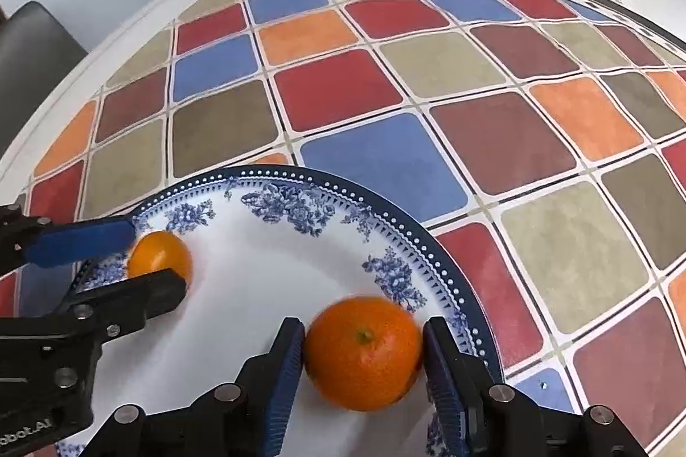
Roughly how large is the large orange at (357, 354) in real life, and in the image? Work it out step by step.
Physical size ~ 3.8 cm
Edges: (304, 354), (422, 354)
Size in pixels = 422 - 304 = 118 px
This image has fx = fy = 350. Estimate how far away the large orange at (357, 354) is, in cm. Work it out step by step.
Distance from the camera = focal length * physical size / size in pixels = 350 * 3.8 / 118 = 11.3 cm
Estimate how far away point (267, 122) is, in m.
0.197
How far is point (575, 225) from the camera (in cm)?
15.6
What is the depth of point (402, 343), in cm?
10.7
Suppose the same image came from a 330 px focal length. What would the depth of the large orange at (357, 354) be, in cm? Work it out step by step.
Distance from the camera = focal length * physical size / size in pixels = 330 * 3.8 / 118 = 10.6 cm
